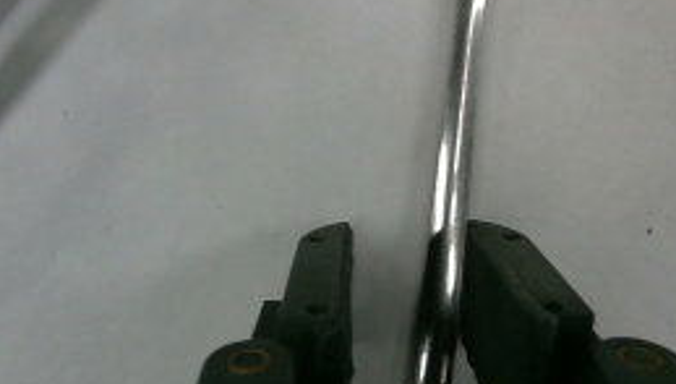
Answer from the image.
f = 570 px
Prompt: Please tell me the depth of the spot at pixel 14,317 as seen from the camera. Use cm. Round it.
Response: 11

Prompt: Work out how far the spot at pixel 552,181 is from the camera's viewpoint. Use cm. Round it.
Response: 11

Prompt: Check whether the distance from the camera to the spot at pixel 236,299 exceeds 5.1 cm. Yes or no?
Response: Yes.

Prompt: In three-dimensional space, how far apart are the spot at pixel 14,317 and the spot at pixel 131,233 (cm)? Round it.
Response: 3

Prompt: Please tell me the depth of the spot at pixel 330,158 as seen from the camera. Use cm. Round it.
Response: 11

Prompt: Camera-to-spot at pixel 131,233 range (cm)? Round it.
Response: 11

